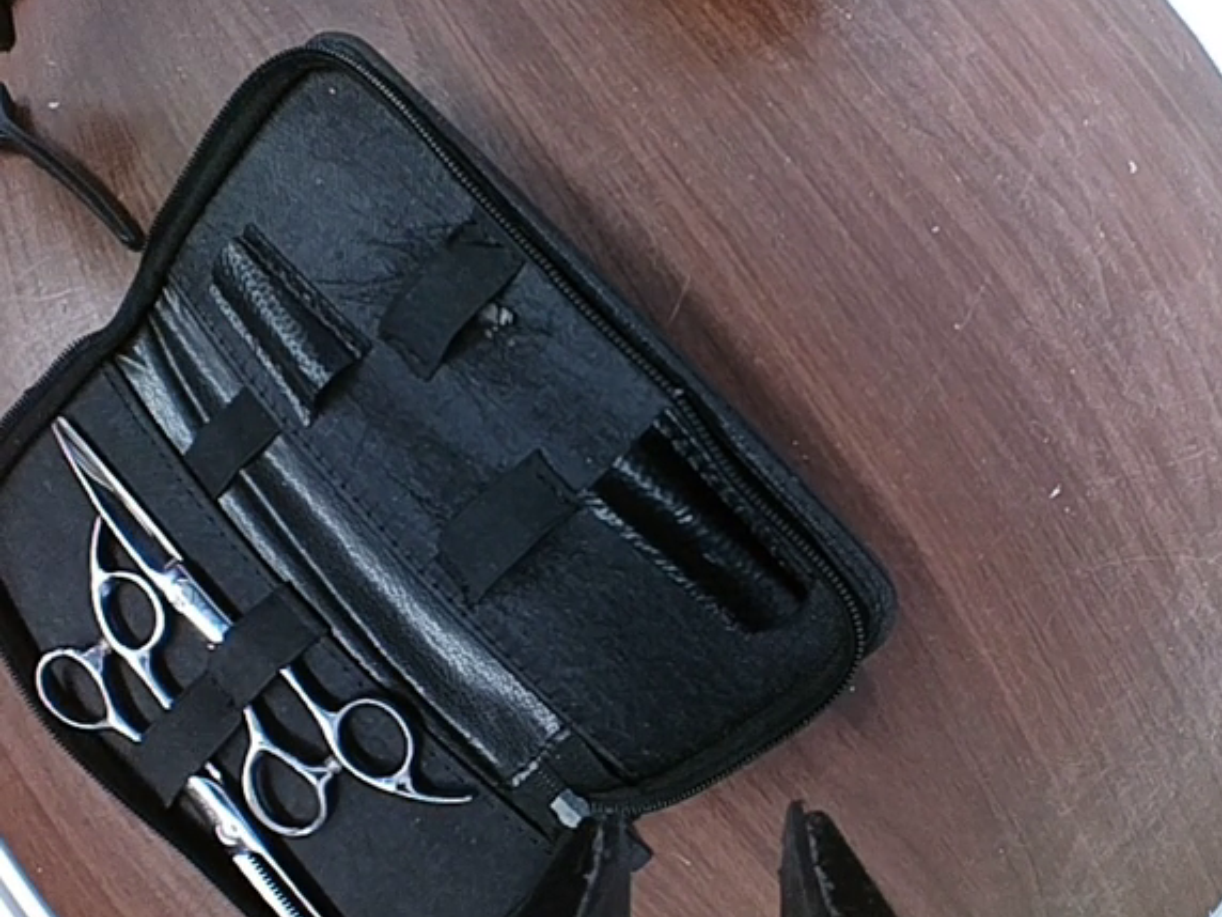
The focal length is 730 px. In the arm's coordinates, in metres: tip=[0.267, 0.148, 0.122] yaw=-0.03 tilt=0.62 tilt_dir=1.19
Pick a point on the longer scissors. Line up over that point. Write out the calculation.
Longer scissors: pixel (163, 578)
Going straight down, the gripper lands at: (619, 722)
Error right in the picture ≈ -0.132 m
Error up in the picture ≈ 0.034 m
Picture right, in the arm's axes = (cos(yaw), sin(yaw)) = (cos(-0.03), sin(-0.03)) = (1.000, -0.030)
Picture up, in the arm's axes = (-sin(yaw), cos(yaw)) = (0.030, 1.000)
Move = error right × picture right + error up × picture up = -0.132 × (1.000, -0.030) + 0.034 × (0.030, 1.000) = (-0.131, 0.038) m
New position = tip + move = (0.267, 0.148) + (-0.131, 0.038) = (0.136, 0.186) m
Length of the move = √((-0.131)² + 0.038²) = 0.136 m
Already lined up (within 0.02 m)? 0.136 ≥ 0.02, so no
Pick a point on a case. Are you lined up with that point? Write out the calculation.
Case: pixel (462, 499)
Going straight down, the gripper lands at: (619, 722)
Error right in the picture ≈ -0.040 m
Error up in the picture ≈ 0.058 m
Picture right, in the arm's axes = (cos(yaw), sin(yaw)) = (cos(-0.03), sin(-0.03)) = (1.000, -0.030)
Picture up, in the arm's axes = (-sin(yaw), cos(yaw)) = (0.030, 1.000)
Move = error right × picture right + error up × picture up = -0.040 × (1.000, -0.030) + 0.058 × (0.030, 1.000) = (-0.038, 0.059) m
New position = tip + move = (0.267, 0.148) + (-0.038, 0.059) = (0.229, 0.207) m
Length of the move = √((-0.038)² + 0.059²) = 0.070 m
Lined up (within 0.02 m)? 0.070 ≥ 0.02, so no
